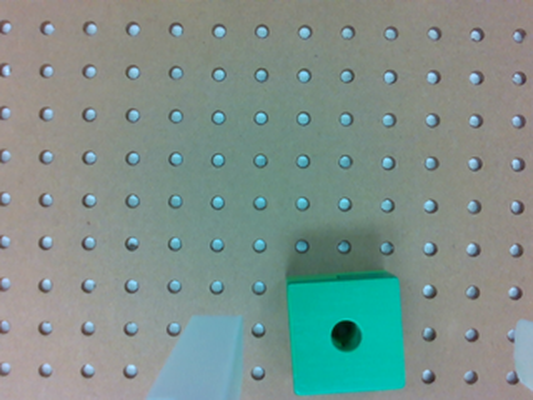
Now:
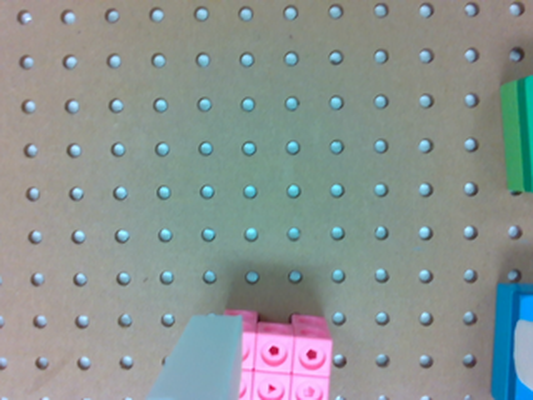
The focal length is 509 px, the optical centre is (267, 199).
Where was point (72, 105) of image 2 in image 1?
out of view
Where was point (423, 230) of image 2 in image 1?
out of view
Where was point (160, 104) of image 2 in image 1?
out of view
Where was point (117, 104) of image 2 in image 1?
out of view
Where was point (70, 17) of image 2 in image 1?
out of view
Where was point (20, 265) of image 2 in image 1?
out of view
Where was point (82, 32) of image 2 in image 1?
out of view
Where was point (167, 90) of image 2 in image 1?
out of view
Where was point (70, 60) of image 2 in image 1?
out of view
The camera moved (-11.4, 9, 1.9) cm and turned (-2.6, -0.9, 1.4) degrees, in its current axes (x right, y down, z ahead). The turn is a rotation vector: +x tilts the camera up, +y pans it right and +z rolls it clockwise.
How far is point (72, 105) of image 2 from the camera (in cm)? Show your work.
Same point in image 1: out of view, so can't triangulate
Depth by eye ≈ 28.8 cm
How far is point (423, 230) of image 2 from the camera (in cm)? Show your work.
Same point in image 1: out of view, so can't triangulate
Depth by eye ≈ 29.1 cm
